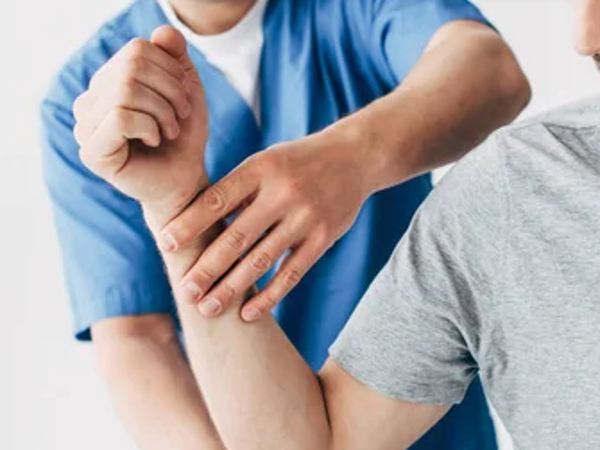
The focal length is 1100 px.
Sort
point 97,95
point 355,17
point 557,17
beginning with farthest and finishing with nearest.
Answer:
point 557,17, point 355,17, point 97,95

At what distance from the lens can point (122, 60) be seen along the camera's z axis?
918 millimetres

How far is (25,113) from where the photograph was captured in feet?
9.05

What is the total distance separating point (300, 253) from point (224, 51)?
546mm

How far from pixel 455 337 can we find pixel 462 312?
0.03 metres

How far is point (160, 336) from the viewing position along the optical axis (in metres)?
1.45

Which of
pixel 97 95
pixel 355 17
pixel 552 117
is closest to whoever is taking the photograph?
pixel 97 95

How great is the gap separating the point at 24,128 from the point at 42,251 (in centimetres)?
31

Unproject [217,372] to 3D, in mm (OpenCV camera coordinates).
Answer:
(-82, 146, 1092)

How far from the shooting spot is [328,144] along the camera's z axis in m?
1.01

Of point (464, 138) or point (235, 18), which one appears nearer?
point (464, 138)

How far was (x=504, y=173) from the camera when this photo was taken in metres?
1.09

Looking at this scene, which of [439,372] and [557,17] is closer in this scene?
[439,372]

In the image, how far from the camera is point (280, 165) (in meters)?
0.97

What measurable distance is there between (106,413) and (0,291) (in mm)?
409

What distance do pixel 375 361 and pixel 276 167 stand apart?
26 cm

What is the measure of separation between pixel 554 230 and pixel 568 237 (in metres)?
0.02

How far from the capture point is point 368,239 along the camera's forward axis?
139 cm

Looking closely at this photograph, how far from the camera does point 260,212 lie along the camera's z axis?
0.96m

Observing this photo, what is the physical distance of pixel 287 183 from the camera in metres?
0.96

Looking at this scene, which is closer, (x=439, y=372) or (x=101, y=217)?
(x=439, y=372)

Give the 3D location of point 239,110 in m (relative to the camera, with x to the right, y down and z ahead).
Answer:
(-0.08, -0.15, 1.43)

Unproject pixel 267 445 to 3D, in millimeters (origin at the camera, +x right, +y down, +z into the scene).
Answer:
(-33, 223, 1107)
